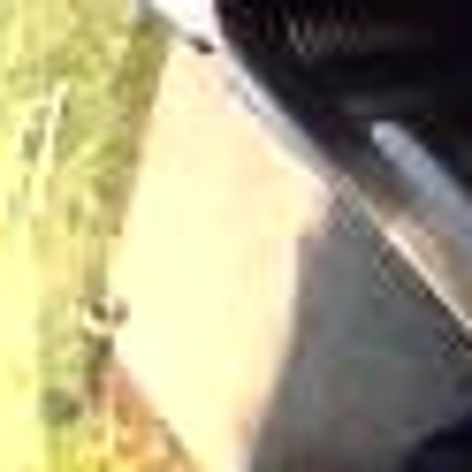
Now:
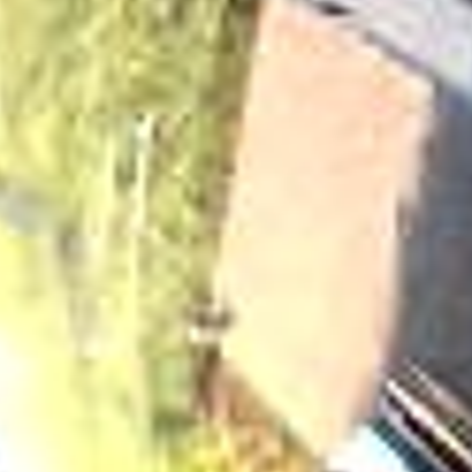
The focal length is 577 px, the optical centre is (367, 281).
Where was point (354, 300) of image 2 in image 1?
[247, 321]
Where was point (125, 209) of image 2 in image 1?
[29, 181]
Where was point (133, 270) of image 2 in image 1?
[34, 245]
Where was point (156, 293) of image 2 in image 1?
[54, 273]
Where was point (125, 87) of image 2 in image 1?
[43, 52]
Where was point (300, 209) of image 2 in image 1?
[202, 216]
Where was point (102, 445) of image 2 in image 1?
out of view
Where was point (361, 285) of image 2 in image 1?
[256, 307]
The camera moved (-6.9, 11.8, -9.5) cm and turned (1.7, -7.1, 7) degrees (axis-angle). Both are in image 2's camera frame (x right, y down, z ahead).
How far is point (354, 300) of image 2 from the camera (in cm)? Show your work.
In image 1: (247, 321)
Lens distortion: small
With the camera's turn undone = (247, 321) rotated by (-1.7, 7.1, -7) degrees = (326, 347)
Shift in y = 347 - 300 = 47 px
Pixels from centre = 347 - 281 = 66 px
Depth = (focal length * move down - pixels from centre * move ahead) / shift = (577 * 11.8 - 66 * (-9.5)) / 47 = (6808.6 - (-627)) / 47 = 7435.6 / 47 = 158.2 cm
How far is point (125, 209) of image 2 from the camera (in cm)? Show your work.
In image 1: (29, 181)
Lens distortion: too large to triangulate
Depth ~ 231.3 cm
